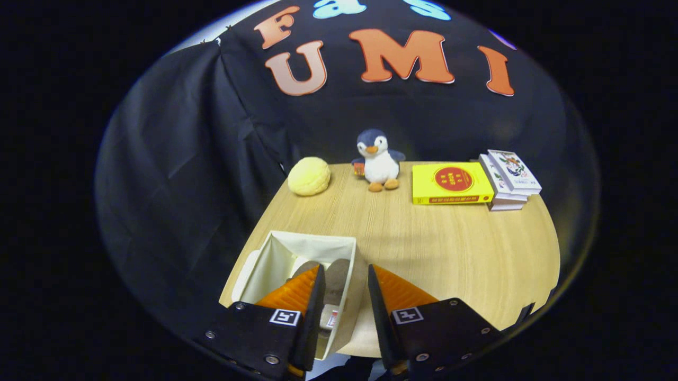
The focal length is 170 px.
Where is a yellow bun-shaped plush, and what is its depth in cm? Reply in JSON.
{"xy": [309, 175], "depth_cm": 59.0}
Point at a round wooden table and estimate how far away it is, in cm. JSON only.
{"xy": [440, 254], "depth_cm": 37.1}
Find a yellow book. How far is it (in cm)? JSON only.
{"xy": [450, 184], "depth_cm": 46.9}
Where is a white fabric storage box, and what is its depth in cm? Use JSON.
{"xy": [312, 238], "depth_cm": 31.0}
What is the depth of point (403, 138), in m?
0.688
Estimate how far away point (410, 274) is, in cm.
35.4
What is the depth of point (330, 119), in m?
0.733
